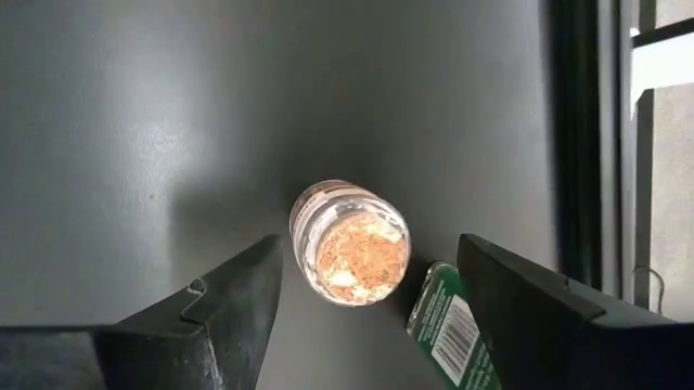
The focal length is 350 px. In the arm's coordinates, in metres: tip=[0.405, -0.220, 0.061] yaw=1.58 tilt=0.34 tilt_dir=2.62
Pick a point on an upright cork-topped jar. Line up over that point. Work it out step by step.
Upright cork-topped jar: pixel (349, 243)
Going straight down, the gripper lands at: (371, 247)
Offset right in the picture ≈ -0.007 m
Offset up in the picture ≈ 0.002 m
Picture right, in the arm's axes = (cos(yaw), sin(yaw)) = (cos(1.58), sin(1.58)) = (-0.009, 1.000)
Picture up, in the arm's axes = (-sin(yaw), cos(yaw)) = (-1.000, -0.009)
Move = offset right × picture right + offset up × picture up = -0.007 × (-0.009, 1.000) + 0.002 × (-1.000, -0.009) = (-0.002, -0.007) m
New position = tip + move = (0.405, -0.220) + (-0.002, -0.007) = (0.403, -0.227) m
Length of the move = √((-0.002)² + (-0.007)²) = 0.007 m
Lined up already (within 0.02 m)? 0.007 < 0.02, so yes
